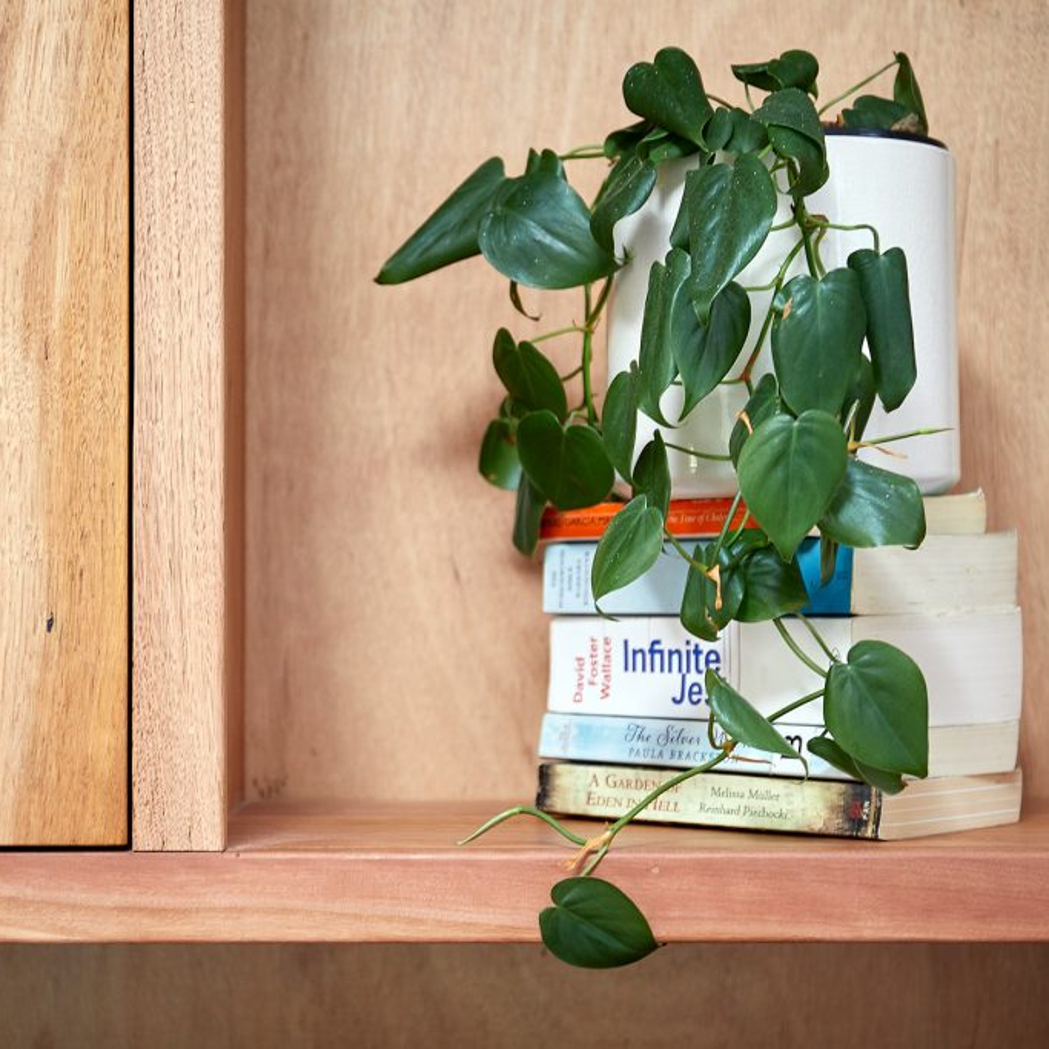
> Camera distance of the trailing vine?
36.6in
> Roughly how far is the green leaf at (725,223) from the trailing vine at (705,355) in the actual scene?
2.4in
> camera to the green leaf at (725,223) distance pls
35.6in
> From this vantage point, how far off is the blue book spine at (670,581)?
41.7in
> What's the distance from my viewpoint to the stack of books?
40.0in
> What depth would a depth sensor at the camera report for the white ceramic planter?
40.1in
> What depth would a depth sensor at the camera report for the book at (782,800)?
39.7in
